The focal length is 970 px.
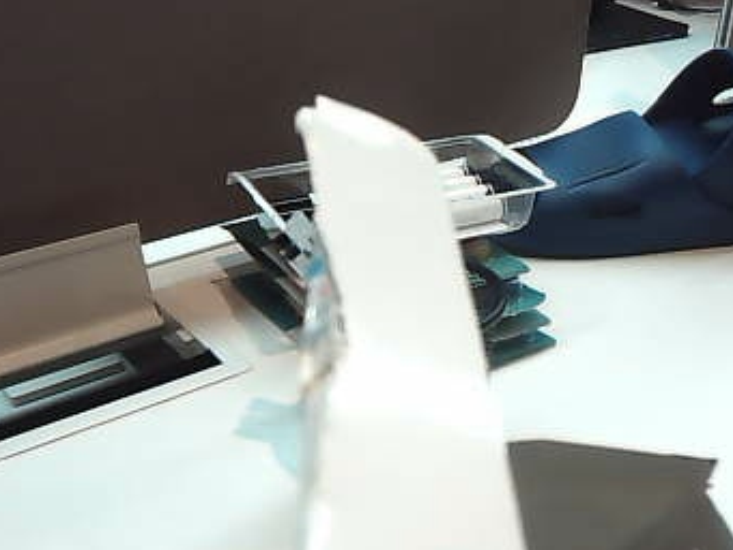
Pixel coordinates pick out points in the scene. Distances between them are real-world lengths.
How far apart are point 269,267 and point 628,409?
234 millimetres

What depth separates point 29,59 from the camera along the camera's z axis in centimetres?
57.0

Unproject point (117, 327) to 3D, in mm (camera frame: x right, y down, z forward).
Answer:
(-155, 33, 607)

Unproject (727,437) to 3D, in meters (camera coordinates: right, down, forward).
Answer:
(0.188, 0.084, 0.501)

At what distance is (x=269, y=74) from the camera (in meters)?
0.663

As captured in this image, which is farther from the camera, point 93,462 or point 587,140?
point 587,140

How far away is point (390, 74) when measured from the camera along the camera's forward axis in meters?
0.720

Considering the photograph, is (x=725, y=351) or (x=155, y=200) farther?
(x=155, y=200)

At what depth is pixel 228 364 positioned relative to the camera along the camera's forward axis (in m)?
0.571

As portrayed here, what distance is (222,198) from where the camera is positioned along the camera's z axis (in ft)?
2.230

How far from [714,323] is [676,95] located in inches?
8.26

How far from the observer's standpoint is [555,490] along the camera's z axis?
0.196 metres

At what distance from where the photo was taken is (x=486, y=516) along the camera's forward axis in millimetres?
87

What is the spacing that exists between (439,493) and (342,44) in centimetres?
62.3

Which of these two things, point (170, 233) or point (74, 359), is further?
point (170, 233)

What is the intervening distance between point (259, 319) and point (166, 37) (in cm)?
18.0

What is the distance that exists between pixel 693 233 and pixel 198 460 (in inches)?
15.34

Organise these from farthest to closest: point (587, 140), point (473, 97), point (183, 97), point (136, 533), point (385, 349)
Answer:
point (473, 97), point (587, 140), point (183, 97), point (136, 533), point (385, 349)

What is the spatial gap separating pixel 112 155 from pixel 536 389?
0.299m

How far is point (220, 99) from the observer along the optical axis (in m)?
0.649

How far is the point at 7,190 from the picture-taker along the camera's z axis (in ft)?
1.940

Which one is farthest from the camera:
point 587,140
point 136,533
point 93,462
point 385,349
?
point 587,140

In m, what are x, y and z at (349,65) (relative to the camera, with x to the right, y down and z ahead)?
(-0.012, -0.145, 0.697)
